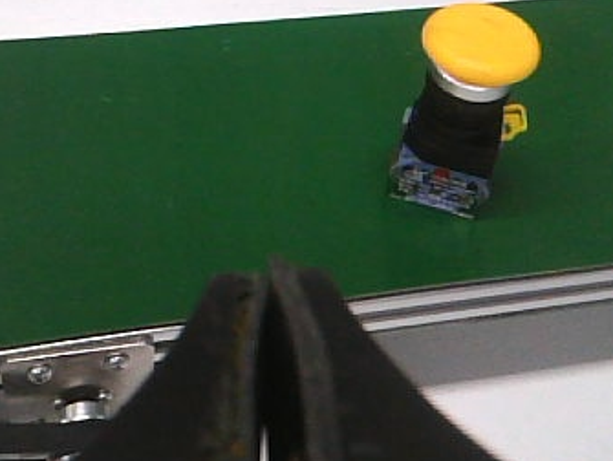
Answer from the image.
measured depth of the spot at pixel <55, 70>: 368 millimeters
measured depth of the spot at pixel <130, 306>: 304 millimeters
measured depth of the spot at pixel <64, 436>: 299 millimeters
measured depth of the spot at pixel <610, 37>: 417 millimeters
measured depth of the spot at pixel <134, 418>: 81 millimeters
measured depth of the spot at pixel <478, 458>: 76 millimeters
